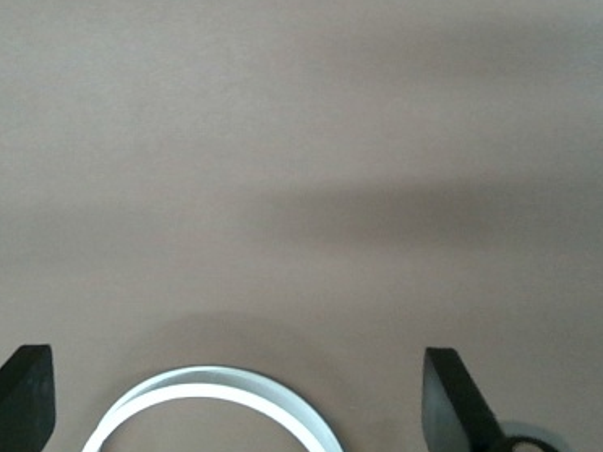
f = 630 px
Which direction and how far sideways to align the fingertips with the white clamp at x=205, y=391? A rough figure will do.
3cm left.
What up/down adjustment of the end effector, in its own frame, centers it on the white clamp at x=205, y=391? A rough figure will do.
9cm down.
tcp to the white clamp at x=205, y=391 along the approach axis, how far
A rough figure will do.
17cm.
